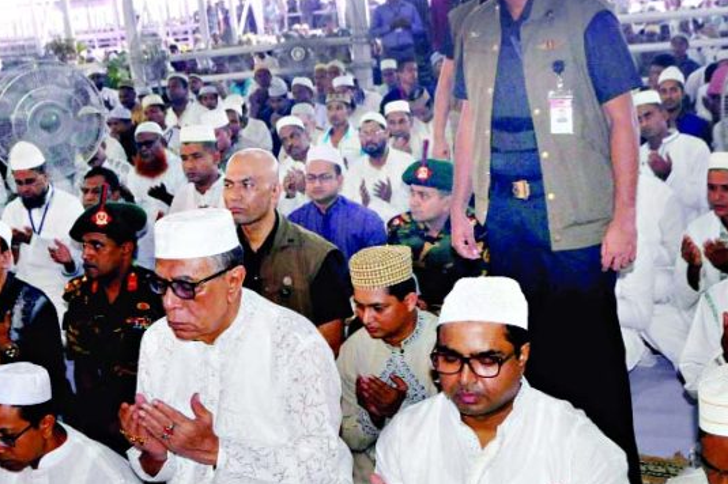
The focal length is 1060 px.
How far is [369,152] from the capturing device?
23.1 ft

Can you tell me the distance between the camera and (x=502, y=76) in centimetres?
337

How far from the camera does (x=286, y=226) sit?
4.28 metres

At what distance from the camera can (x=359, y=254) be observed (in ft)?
11.3

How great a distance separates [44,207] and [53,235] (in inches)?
7.1

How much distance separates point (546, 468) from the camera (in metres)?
2.35

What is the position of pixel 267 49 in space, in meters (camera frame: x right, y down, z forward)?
(-1.12, -2.21, 12.34)

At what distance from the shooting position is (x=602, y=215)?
11.0 ft

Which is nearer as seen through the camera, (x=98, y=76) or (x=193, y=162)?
(x=193, y=162)

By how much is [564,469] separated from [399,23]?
8.78 m

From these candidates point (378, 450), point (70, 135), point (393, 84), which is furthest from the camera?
point (393, 84)

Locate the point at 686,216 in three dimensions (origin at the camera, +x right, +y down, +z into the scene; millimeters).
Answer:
(1867, -143, 6228)

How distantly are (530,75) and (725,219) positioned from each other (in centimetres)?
188

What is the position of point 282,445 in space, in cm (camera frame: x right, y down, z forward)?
(-21, 53, 276)

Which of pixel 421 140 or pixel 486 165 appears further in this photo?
pixel 421 140

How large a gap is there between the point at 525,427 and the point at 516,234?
46.7 inches

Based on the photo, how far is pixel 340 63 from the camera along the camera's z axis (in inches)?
417

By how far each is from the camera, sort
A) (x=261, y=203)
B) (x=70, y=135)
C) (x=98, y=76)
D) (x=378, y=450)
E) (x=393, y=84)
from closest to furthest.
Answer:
(x=378, y=450) < (x=261, y=203) < (x=70, y=135) < (x=393, y=84) < (x=98, y=76)

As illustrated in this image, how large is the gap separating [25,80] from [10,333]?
3.42 m

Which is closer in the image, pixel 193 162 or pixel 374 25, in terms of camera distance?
pixel 193 162

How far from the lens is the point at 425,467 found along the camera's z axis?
8.07 feet

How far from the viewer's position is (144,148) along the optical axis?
785 centimetres

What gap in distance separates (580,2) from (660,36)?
925 cm
